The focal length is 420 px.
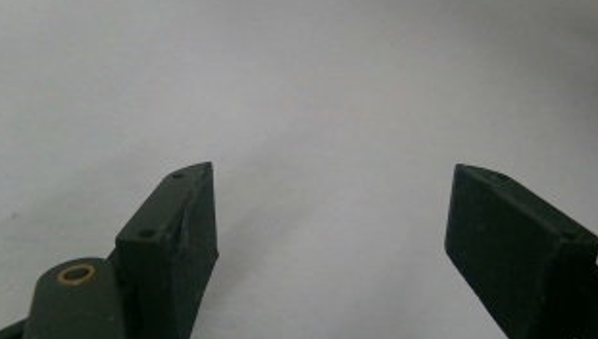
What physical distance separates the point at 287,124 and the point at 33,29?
3.81 inches

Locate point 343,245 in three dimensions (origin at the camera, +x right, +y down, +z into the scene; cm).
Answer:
(1.6, 2.8, 15.5)

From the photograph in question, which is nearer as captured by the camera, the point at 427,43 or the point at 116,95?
the point at 116,95

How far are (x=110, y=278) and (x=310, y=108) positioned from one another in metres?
0.122

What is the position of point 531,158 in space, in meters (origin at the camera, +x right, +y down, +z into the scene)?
(0.115, -0.005, 0.209)

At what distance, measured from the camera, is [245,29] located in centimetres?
17.8

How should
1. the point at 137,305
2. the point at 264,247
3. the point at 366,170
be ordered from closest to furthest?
the point at 137,305, the point at 264,247, the point at 366,170

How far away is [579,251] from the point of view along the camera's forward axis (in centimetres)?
6.9

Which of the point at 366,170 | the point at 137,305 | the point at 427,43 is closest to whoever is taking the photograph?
the point at 137,305

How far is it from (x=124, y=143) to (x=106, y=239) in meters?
0.034

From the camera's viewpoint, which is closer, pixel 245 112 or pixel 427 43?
pixel 245 112

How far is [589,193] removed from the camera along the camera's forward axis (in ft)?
0.700

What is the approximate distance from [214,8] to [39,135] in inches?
3.43

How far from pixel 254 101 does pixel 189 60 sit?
30 millimetres

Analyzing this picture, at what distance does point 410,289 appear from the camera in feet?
0.516

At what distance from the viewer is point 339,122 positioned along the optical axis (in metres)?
0.177

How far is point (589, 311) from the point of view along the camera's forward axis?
0.070 m

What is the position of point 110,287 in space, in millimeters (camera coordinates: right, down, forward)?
(-29, 18, 63)

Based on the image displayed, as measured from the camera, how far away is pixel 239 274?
137mm

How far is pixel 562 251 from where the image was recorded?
6.9 centimetres

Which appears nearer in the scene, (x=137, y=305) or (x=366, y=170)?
(x=137, y=305)

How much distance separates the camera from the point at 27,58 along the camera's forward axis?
0.141 meters
